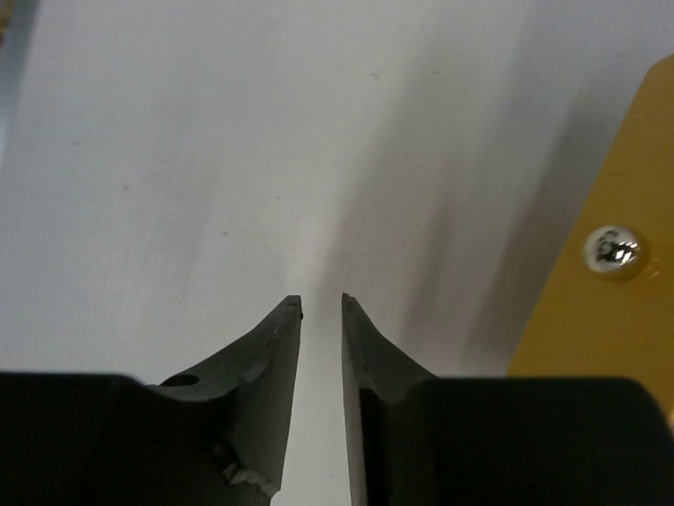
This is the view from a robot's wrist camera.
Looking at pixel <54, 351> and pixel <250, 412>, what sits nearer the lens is pixel <250, 412>.
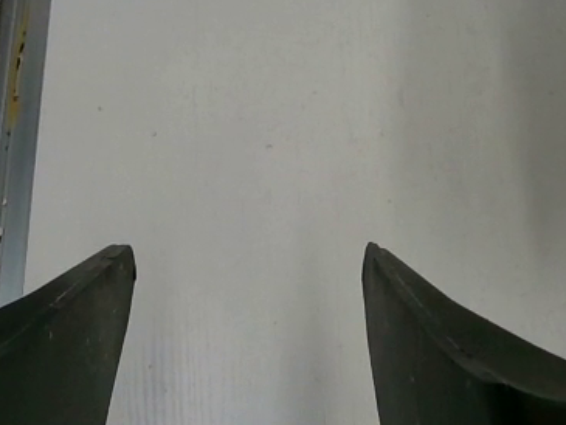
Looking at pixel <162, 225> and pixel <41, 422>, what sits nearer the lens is pixel <41, 422>.
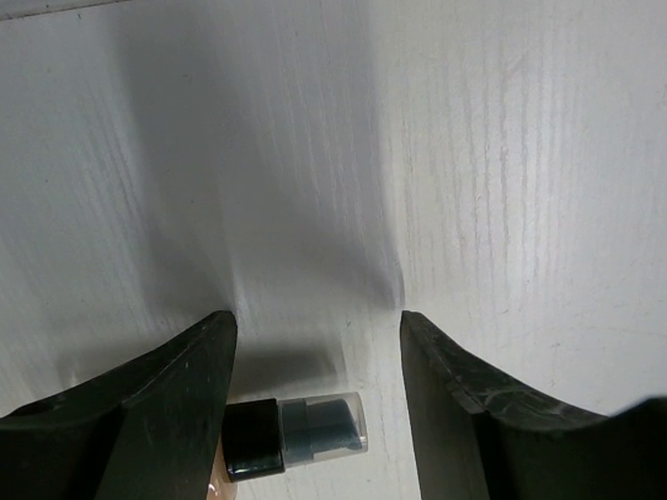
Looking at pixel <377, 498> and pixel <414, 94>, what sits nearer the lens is pixel <414, 94>.
